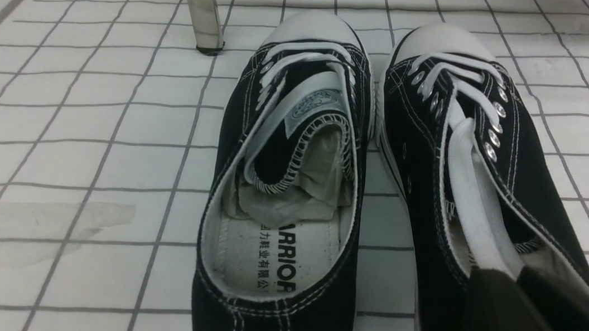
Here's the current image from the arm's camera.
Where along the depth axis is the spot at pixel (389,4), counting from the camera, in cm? It's 46.5cm away.
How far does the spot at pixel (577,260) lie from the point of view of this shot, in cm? It's about 19.1cm away.
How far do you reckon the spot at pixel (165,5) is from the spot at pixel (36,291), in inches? Looks like 11.8in.
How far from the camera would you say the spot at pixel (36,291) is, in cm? 25.0cm or so.
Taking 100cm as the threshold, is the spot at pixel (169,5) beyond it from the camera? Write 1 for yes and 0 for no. 0
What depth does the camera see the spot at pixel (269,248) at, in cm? Roughly 24.0cm from the viewpoint.
